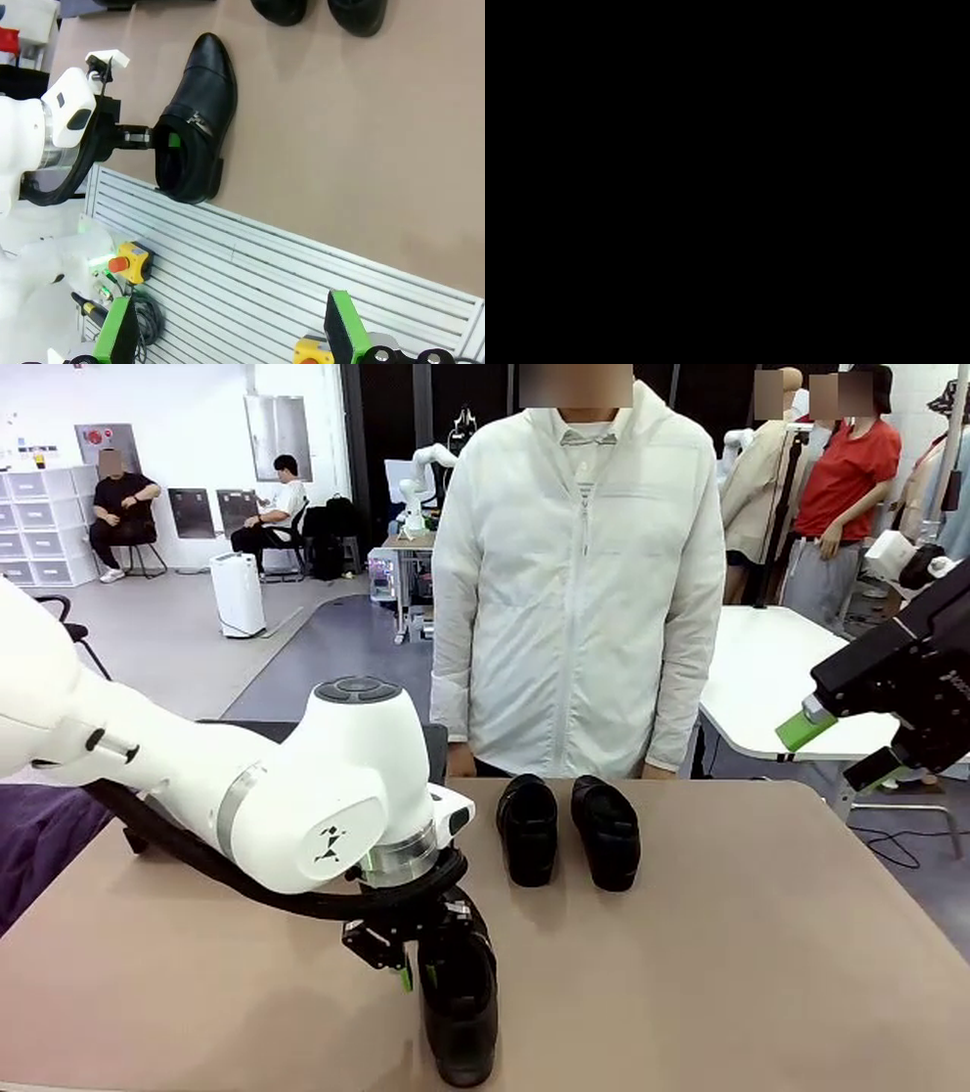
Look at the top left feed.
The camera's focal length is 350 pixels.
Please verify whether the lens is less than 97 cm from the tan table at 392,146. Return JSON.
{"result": true}
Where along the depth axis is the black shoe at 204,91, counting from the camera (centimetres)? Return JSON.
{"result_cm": 52.0}
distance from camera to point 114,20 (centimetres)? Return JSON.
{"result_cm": 71.2}
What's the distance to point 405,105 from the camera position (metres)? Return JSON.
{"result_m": 0.421}
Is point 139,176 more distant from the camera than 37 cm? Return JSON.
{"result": true}
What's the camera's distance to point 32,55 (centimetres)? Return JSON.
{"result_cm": 265.5}
